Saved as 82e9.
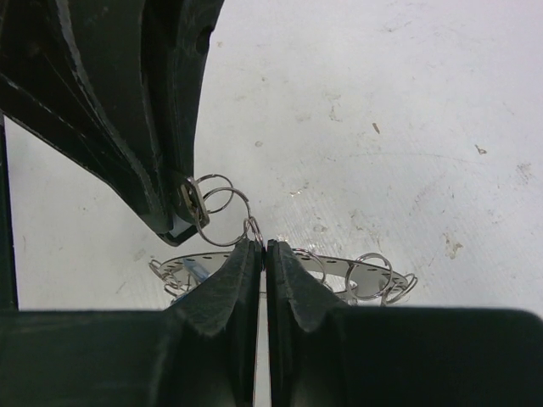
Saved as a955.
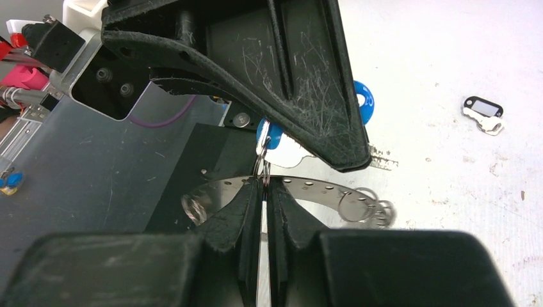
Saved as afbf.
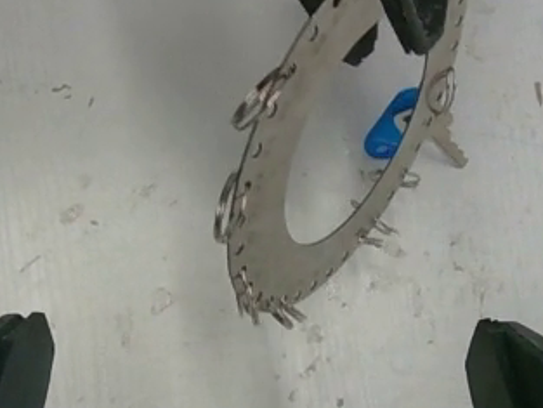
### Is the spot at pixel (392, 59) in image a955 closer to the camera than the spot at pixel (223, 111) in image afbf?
No

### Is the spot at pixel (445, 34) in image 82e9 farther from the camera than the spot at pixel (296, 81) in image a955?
Yes

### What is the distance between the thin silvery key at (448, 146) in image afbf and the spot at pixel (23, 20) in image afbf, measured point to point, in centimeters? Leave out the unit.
21.8

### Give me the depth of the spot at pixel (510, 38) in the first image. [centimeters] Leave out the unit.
37.0

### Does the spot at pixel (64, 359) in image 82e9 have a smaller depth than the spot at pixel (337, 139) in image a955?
Yes

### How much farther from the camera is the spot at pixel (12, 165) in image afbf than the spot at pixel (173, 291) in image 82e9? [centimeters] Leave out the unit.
6.1

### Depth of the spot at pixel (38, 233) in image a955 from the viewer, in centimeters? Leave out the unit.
46.3

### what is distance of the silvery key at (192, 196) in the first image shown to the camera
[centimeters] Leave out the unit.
13.7

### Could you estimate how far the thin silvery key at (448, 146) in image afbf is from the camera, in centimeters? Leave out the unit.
37.1

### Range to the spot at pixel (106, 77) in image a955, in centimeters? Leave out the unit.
16.1

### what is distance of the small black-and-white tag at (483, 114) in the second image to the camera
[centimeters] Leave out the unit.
39.0

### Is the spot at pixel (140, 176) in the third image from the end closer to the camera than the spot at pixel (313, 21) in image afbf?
Yes

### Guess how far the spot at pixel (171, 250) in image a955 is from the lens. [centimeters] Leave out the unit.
3.3

